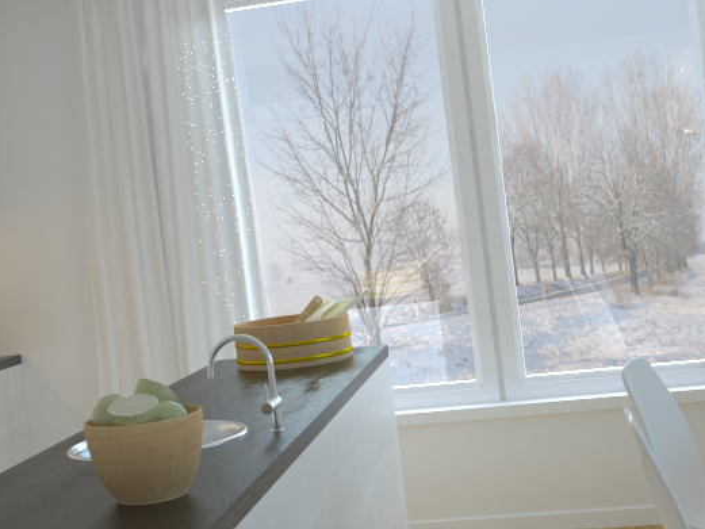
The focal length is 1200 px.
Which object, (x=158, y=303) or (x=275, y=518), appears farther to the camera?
(x=158, y=303)

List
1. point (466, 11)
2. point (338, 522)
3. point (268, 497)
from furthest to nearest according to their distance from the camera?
1. point (466, 11)
2. point (338, 522)
3. point (268, 497)

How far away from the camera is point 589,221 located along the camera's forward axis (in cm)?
508

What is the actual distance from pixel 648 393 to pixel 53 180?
295cm

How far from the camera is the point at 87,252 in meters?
5.31

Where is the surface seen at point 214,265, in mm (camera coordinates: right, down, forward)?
(-594, 5, 5134)

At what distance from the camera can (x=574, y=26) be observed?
5045 millimetres

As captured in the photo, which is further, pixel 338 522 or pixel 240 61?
pixel 240 61

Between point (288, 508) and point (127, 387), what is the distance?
2.99m

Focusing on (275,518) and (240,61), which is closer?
(275,518)

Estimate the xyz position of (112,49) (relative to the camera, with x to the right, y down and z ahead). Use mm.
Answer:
(-1051, -944, 5182)

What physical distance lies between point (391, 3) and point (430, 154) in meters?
0.68

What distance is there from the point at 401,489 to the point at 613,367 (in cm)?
145

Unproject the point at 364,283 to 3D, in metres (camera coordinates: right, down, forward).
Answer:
(0.05, 0.08, 5.23)

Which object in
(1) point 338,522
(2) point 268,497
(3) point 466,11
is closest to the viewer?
(2) point 268,497

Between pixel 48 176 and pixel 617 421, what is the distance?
2686mm

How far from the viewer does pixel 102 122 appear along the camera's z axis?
17.1 feet

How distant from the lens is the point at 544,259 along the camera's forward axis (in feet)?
16.8

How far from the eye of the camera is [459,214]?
16.9 feet

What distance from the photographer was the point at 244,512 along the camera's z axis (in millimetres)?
2024

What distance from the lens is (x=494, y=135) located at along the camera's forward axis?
5100 mm

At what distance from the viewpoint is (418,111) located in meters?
5.16

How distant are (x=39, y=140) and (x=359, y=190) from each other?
1458mm
